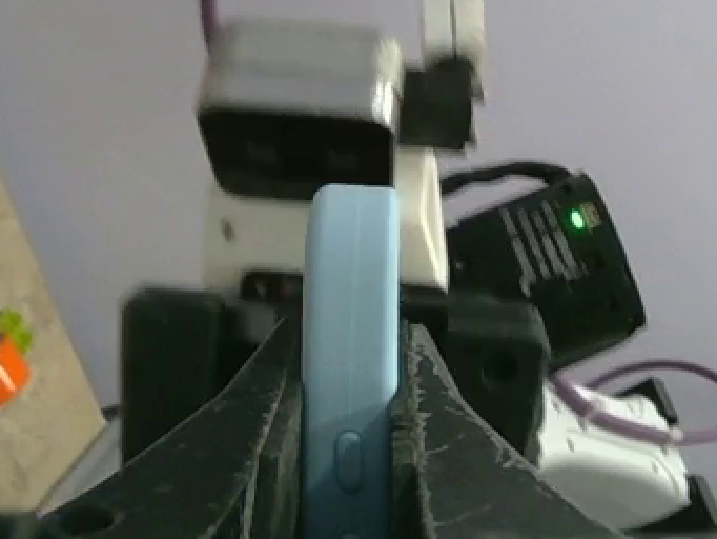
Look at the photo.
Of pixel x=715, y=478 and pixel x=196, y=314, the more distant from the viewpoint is pixel x=715, y=478.
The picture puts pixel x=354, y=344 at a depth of 110mm.
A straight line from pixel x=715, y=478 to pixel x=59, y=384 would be 578mm long.
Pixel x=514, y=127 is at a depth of 768mm.
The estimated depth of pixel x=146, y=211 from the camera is 803mm.
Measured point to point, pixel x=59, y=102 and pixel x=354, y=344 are 737mm apart.
